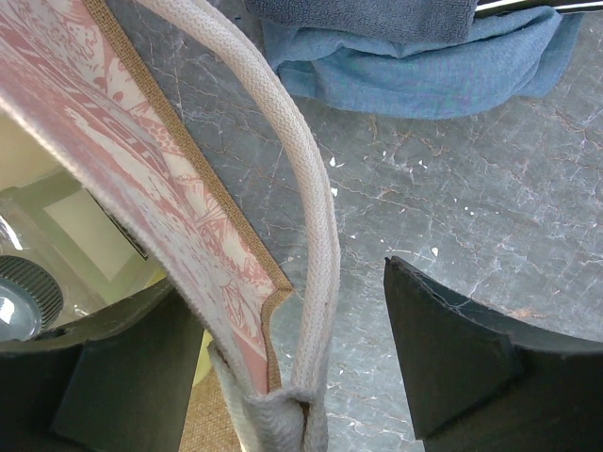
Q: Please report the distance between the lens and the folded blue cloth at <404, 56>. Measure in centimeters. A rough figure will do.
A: From where the picture was taken, the folded blue cloth at <404, 56> is about 24 cm away.
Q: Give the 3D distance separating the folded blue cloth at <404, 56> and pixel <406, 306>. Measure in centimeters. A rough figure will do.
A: The distance separating the folded blue cloth at <404, 56> and pixel <406, 306> is roughly 19 cm.
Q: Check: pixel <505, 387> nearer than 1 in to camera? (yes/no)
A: No.
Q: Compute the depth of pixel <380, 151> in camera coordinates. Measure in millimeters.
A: Pixel <380, 151> lies at roughly 298 mm from the camera.
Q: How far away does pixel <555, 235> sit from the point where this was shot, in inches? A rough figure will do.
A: Seen from the camera, pixel <555, 235> lies at a depth of 13 in.
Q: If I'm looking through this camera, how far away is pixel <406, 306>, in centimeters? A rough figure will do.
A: The distance from the camera to pixel <406, 306> is 12 cm.
